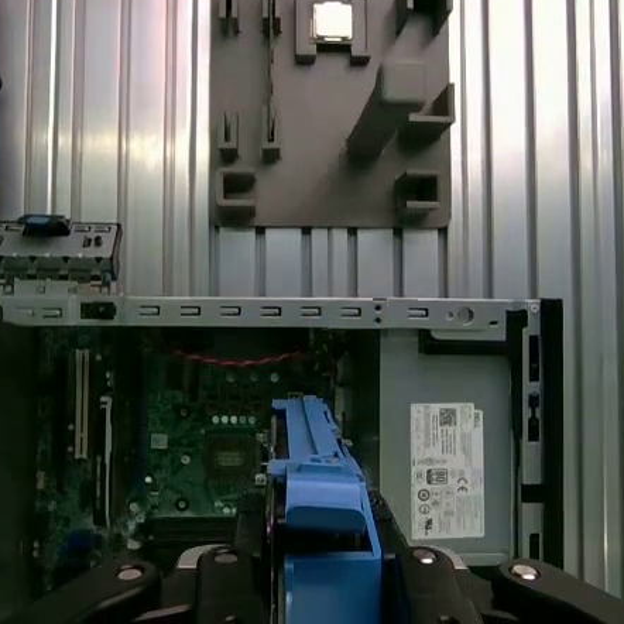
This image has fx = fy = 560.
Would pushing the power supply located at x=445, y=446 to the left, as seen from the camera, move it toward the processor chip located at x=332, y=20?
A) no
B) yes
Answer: B
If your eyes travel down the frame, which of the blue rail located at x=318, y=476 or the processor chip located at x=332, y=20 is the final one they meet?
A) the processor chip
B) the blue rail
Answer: B
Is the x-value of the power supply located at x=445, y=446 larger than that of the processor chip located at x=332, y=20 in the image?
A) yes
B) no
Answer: A
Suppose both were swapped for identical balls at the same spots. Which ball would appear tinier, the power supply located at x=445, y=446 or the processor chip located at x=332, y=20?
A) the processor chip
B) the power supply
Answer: A
